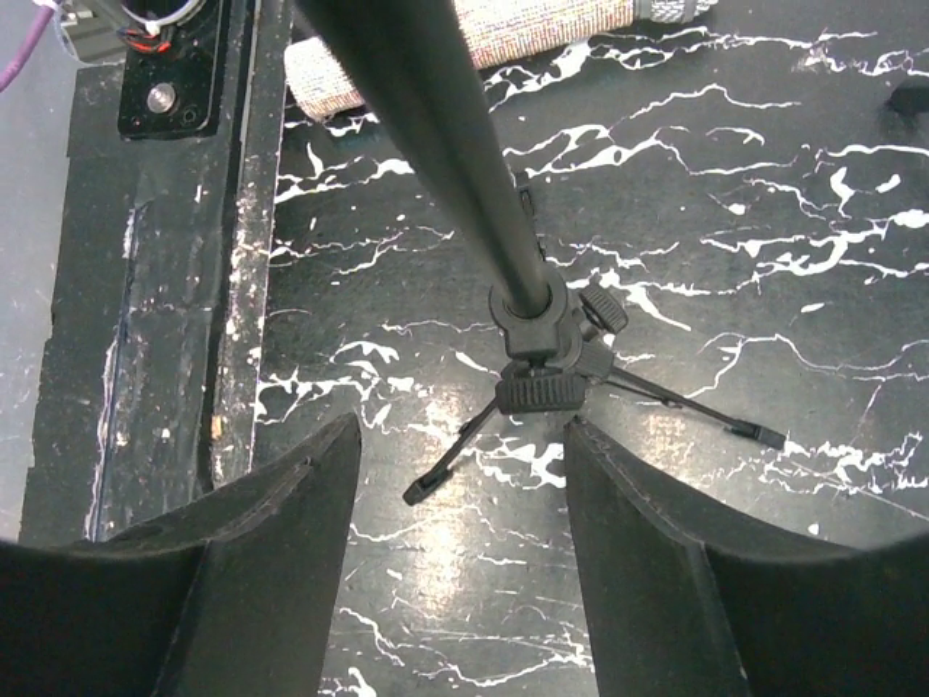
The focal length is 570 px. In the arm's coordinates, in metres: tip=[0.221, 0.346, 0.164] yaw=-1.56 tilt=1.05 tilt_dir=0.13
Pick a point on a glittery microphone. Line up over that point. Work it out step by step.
Glittery microphone: pixel (511, 29)
Going straight down, the gripper lands at: (520, 440)
Error right in the picture ≈ 0.003 m
Error up in the picture ≈ 0.205 m
Picture right, in the arm's axes = (cos(yaw), sin(yaw)) = (cos(-1.56), sin(-1.56)) = (0.011, -1.000)
Picture up, in the arm's axes = (-sin(yaw), cos(yaw)) = (1.000, 0.011)
Move = error right × picture right + error up × picture up = 0.003 × (0.011, -1.000) + 0.205 × (1.000, 0.011) = (0.205, -0.001) m
New position = tip + move = (0.221, 0.346) + (0.205, -0.001) = (0.426, 0.345) m
Length of the move = √(0.205² + (-0.001)²) = 0.205 m
Lined up before moving (within 0.02 m)? 0.205 ≥ 0.02, so no
